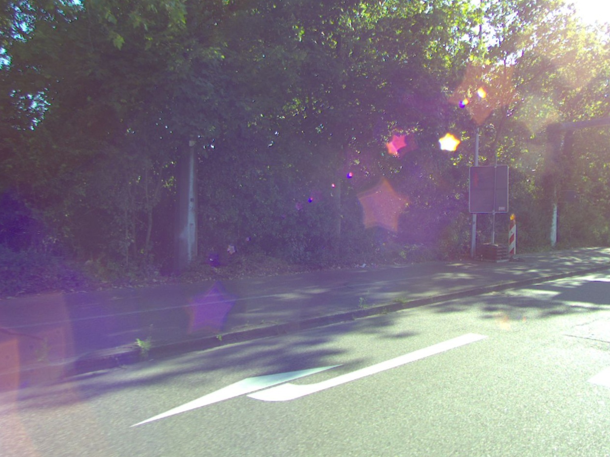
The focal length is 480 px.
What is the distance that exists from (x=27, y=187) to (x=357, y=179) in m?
9.58

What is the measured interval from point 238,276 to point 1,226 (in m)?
4.77

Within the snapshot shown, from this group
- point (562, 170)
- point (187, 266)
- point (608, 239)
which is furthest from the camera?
point (608, 239)

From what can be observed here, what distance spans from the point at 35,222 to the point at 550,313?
9059 mm

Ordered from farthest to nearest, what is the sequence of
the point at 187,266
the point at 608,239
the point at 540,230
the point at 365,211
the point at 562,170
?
the point at 608,239 → the point at 562,170 → the point at 540,230 → the point at 365,211 → the point at 187,266

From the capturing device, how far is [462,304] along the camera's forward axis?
9043mm

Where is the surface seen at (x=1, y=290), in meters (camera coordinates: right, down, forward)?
(-4.85, 0.95, 7.38)

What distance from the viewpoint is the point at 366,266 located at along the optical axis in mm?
13195

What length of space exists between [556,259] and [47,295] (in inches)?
656

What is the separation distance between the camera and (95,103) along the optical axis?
309 inches

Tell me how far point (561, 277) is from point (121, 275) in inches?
452

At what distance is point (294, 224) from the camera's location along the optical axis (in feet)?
40.8

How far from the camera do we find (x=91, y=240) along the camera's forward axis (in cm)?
1124

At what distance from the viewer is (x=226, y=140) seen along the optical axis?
10303mm

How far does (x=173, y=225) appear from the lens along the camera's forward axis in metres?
10.9

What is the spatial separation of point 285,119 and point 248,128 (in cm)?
153

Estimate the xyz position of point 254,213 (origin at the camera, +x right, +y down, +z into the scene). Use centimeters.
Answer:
(-126, -36, 1178)

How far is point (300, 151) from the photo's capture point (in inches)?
457

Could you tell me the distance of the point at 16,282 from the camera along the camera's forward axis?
297 inches

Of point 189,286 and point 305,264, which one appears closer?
point 189,286

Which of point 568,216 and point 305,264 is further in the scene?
point 568,216

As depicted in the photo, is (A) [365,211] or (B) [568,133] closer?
(A) [365,211]

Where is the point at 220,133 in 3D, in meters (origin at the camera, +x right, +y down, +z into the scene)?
(-1.76, -1.90, 9.85)
